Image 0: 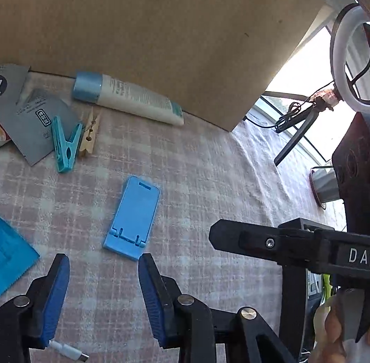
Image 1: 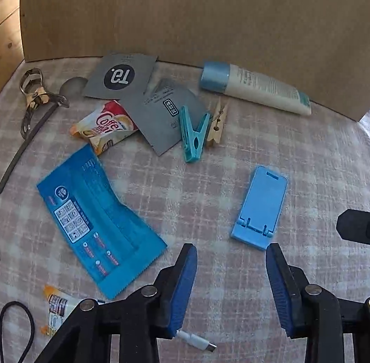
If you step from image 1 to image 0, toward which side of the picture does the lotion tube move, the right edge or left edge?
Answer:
left edge
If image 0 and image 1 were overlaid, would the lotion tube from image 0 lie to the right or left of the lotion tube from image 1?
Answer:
left
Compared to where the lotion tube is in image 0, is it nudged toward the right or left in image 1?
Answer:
right
